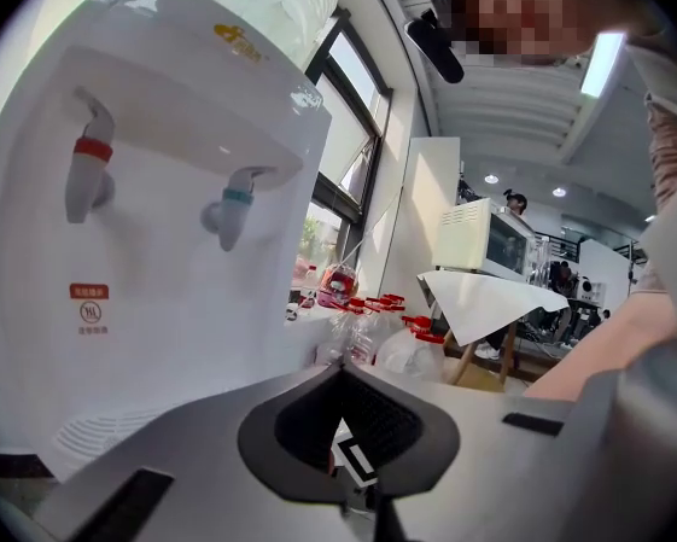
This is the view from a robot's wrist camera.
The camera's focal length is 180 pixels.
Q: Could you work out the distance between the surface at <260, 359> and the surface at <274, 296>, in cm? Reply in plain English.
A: The straight-line distance between the surface at <260, 359> and the surface at <274, 296> is 8.5 centimetres.
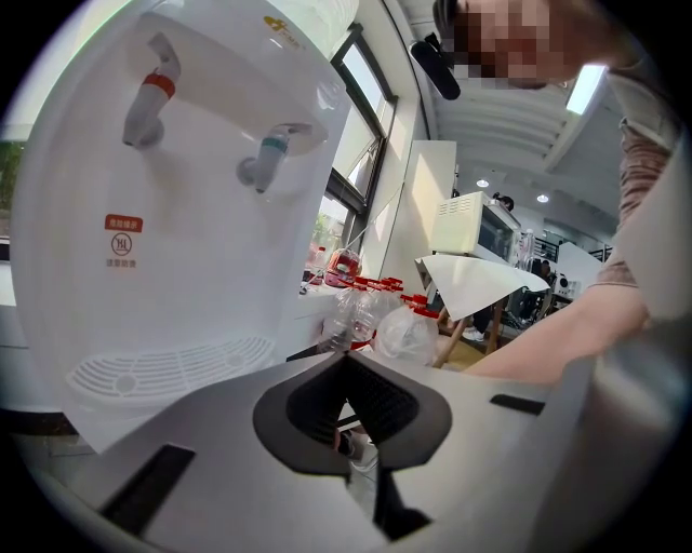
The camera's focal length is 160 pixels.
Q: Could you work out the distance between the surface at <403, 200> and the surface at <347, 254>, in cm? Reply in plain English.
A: The straight-line distance between the surface at <403, 200> and the surface at <347, 254> is 71.0 centimetres.
